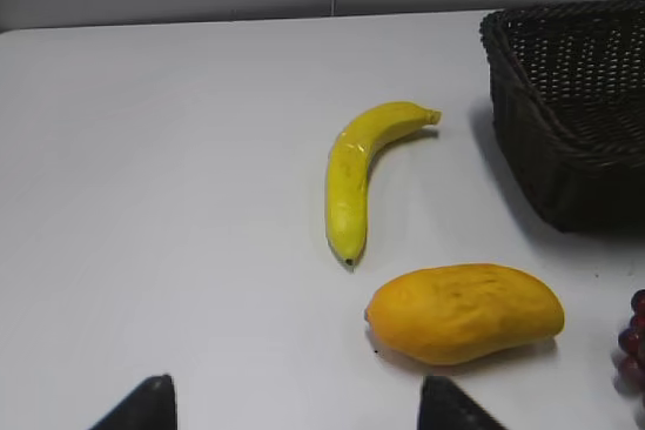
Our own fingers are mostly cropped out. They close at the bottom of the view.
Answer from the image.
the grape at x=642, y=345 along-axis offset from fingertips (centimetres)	18
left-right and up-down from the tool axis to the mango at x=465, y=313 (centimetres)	right 10 and down 7
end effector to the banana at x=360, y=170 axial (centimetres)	32
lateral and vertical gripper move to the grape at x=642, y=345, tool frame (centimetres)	right 19 and down 8
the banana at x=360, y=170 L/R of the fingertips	right
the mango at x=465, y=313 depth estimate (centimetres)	32
